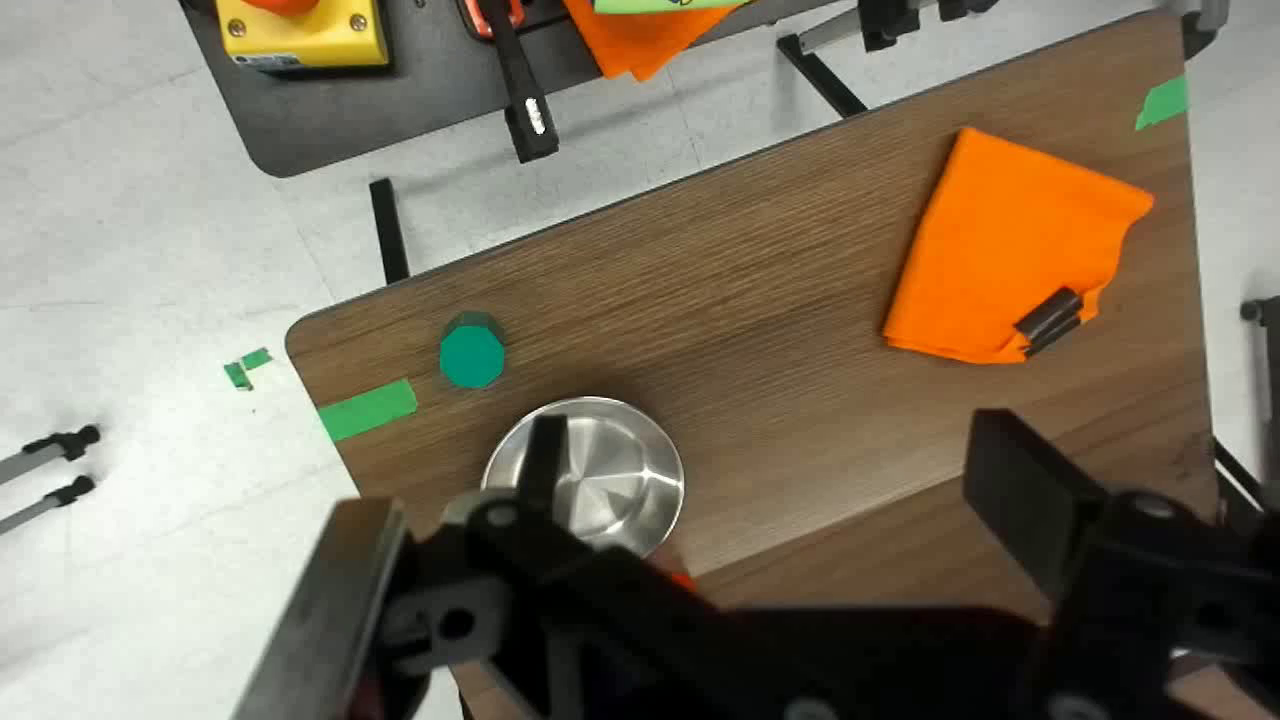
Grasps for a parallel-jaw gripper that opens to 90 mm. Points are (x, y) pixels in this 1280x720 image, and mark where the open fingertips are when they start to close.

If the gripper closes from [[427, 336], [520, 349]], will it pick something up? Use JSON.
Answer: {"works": true}

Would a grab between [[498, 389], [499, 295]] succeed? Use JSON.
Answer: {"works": true}

